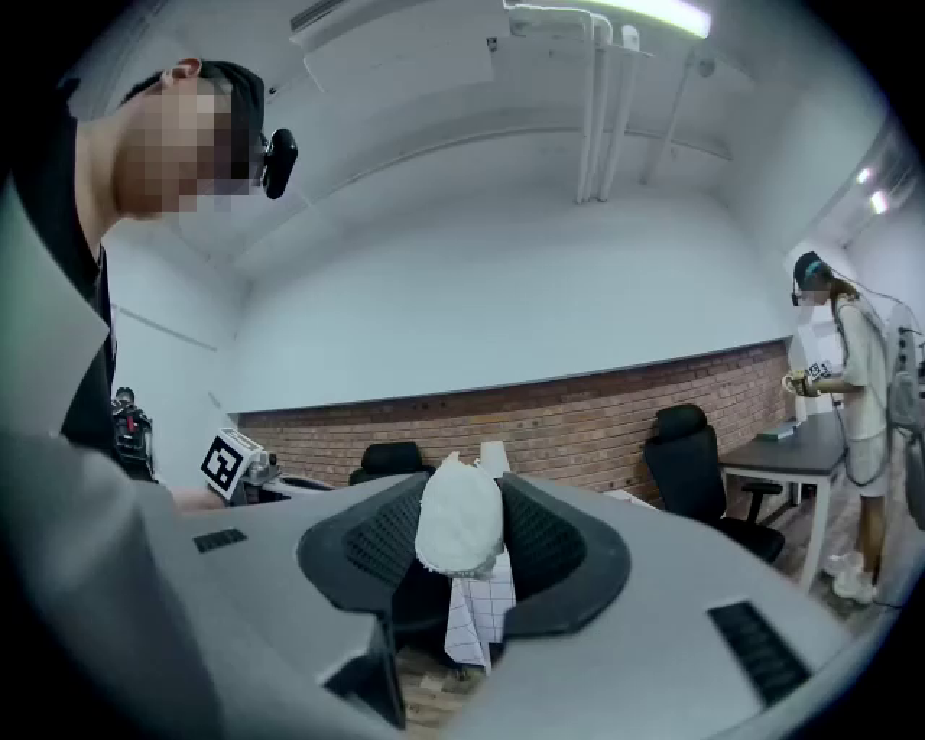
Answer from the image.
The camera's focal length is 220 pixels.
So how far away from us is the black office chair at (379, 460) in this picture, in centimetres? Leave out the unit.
116.7

